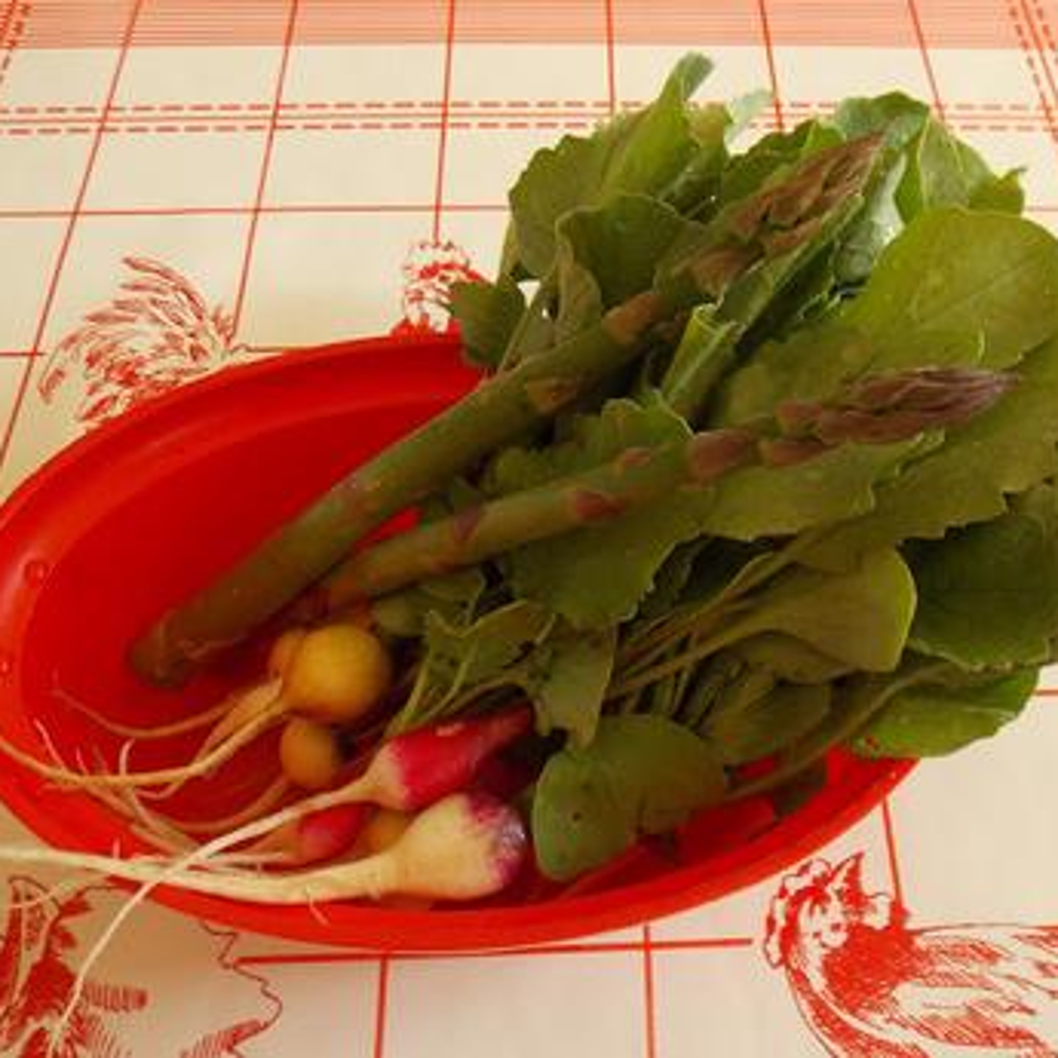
the asparagus spear at x=498, y=412 aperture needed (m): 0.014
range to the asparagus spear at x=498, y=412 (m): 0.434
est. length of the asparagus spear at x=498, y=412 (m): 0.206
the red radish at x=440, y=759 z distance from camera (m): 0.434
